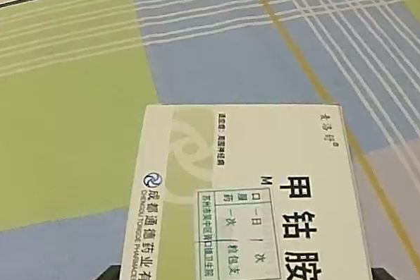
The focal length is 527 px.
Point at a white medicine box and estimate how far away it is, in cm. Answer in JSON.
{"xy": [252, 251], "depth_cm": 14.1}
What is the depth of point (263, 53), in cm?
25.0
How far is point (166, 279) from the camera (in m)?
0.135
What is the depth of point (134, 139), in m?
0.213
